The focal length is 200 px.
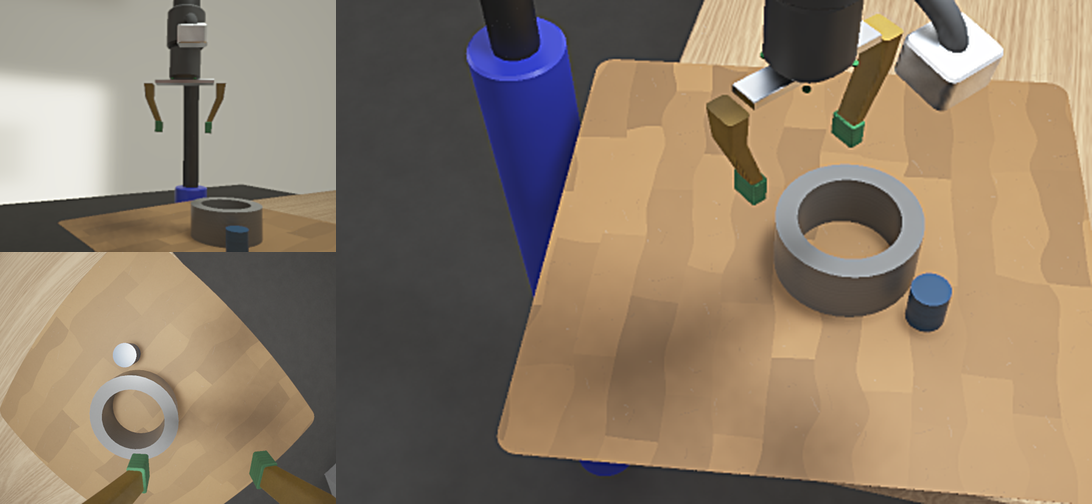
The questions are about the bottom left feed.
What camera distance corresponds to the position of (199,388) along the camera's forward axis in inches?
10.67

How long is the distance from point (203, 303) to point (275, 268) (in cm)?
101.7

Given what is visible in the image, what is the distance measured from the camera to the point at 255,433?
0.921 feet

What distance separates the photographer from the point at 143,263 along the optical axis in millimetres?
244

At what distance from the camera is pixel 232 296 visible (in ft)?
3.145

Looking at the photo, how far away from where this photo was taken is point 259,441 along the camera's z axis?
28.3 cm

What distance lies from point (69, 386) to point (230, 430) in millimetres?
247

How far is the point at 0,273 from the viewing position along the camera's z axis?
24.6 centimetres

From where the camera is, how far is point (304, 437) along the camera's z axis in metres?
1.083

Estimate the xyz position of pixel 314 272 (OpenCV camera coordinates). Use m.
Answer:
(0.907, -0.661, 0.904)

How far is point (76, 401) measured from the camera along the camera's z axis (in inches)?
10.98

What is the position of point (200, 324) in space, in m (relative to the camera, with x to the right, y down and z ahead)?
(0.042, -0.070, 0.257)

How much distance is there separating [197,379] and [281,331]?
0.959m

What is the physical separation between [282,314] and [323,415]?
73.5 centimetres

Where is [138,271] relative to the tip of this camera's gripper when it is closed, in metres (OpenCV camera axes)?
(-0.062, -0.200, 0.127)

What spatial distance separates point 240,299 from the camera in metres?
0.959

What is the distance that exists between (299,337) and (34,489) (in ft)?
4.337

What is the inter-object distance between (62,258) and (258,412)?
37.8 centimetres

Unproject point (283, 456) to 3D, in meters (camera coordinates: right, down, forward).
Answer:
(0.757, 0.523, 1.108)
